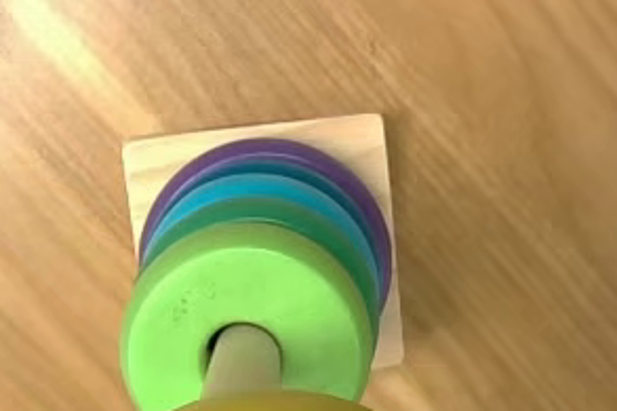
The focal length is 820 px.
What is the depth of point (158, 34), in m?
0.272
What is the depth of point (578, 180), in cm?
27.8
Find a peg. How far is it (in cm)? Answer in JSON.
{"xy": [241, 363], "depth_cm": 15.1}
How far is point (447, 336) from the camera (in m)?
0.289
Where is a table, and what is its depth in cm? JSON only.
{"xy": [578, 26], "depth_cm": 26.9}
